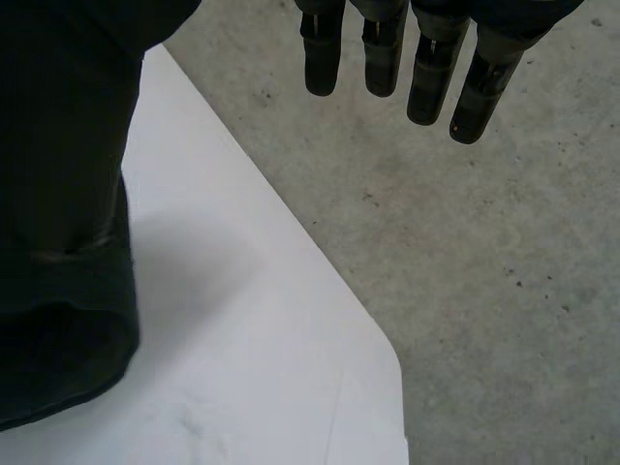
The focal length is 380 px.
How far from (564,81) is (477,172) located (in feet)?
0.476

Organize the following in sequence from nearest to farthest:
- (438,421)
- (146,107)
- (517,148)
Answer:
(146,107), (517,148), (438,421)

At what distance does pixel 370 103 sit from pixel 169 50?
0.994ft

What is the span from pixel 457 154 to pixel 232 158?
0.305m

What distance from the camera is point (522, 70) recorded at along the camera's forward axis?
471 millimetres

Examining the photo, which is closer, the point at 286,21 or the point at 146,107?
the point at 146,107

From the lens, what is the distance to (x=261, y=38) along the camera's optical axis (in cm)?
52.4

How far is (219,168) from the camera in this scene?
1.572 feet

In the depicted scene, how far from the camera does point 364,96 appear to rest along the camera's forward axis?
51.9 centimetres

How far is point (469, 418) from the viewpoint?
0.628m

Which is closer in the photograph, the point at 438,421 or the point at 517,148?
the point at 517,148

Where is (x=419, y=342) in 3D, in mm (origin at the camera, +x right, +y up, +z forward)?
(181, -180, 607)

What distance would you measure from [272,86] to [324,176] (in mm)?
147

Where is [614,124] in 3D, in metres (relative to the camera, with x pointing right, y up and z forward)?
(0.382, 0.130, 0.468)

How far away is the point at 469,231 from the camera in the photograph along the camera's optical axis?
1.777ft

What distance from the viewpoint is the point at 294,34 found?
1.686 ft

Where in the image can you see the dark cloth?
[58,358]

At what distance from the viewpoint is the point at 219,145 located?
0.511 meters
